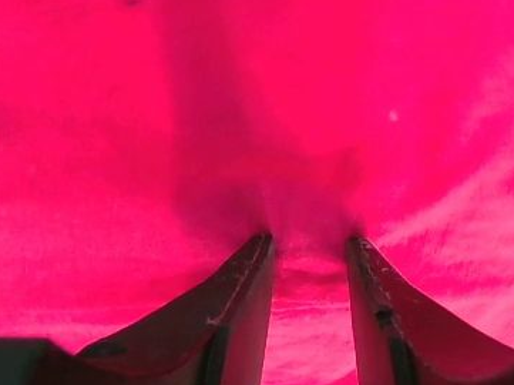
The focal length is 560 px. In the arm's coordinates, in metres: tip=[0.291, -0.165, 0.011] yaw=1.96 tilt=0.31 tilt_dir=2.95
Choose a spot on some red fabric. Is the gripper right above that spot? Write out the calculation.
Red fabric: at (144, 49)
Spot straight below the gripper: (304, 246)
Gap right in the picture ≈ -0.034 m
Gap up in the picture ≈ 0.056 m
Picture right, in the arm's axes = (cos(yaw), sin(yaw)) = (cos(1.96), sin(1.96)) = (-0.379, 0.925)
Picture up, in the arm's axes = (-sin(yaw), cos(yaw)) = (-0.925, -0.379)
Move = gap right · picture right + gap up · picture up = -0.034 · (-0.379, 0.925) + 0.056 · (-0.925, -0.379) = (-0.039, -0.053) m
Goal = tip + move = (0.291, -0.165) + (-0.039, -0.053) = (0.252, -0.218) m
Distance to move = √((-0.039)² + (-0.053)²) = 0.066 m
Lined up (within 0.02 m)? 0.066 ≥ 0.02, so no
